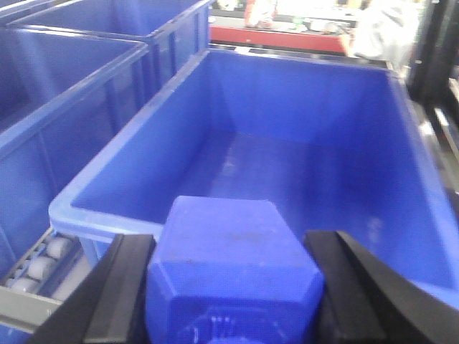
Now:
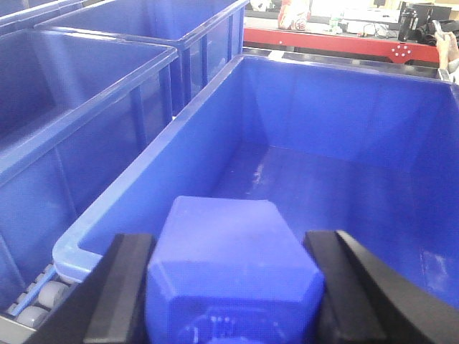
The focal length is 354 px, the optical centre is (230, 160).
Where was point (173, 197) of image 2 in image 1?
[149, 174]
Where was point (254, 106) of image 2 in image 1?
[220, 96]
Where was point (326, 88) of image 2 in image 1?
[284, 78]
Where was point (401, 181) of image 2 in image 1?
[352, 159]
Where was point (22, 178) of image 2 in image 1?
[11, 159]
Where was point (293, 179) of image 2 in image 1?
[258, 160]
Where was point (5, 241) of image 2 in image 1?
out of view
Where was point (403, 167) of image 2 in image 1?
[353, 147]
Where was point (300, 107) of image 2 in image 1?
[262, 95]
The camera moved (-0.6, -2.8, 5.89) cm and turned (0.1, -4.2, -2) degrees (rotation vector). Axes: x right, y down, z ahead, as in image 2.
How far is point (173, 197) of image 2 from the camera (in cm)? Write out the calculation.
In image 1: (149, 174)
Lens distortion: small
Corrected for the turn = (149, 174) rotated by (-0.1, 4.2, 2) degrees = (175, 172)
Disparity in y = 172 - 197 = -25 px
Pixels from centre = 172 - 160 = 12 px
Depth = (focal length * move down - pixels from centre * move ahead) / disparity = (354 * (-2.8) - 12 * 5.89) / (-25) = (-991.2 - 70.68) / (-25) = -1061.88 / (-25) = 42.5 cm
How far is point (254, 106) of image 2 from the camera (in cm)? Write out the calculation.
In image 1: (220, 96)
Lens distortion: small
Corrected for the turn = (220, 96) rotated by (-0.1, 4.2, 2) degrees = (248, 97)
Disparity in y = 97 - 106 = -9 px, too small to triangulate
Estimated depth: about 64.7 cm
